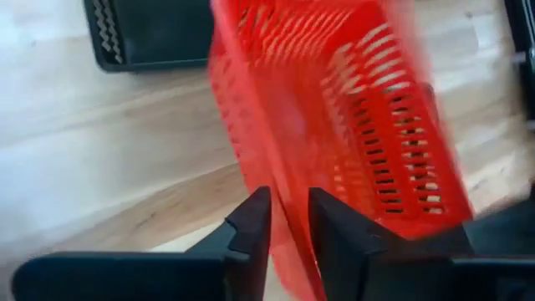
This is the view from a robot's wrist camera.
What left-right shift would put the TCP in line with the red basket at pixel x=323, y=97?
Right 3.4 cm
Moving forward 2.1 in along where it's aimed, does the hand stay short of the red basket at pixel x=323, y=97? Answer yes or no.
Yes
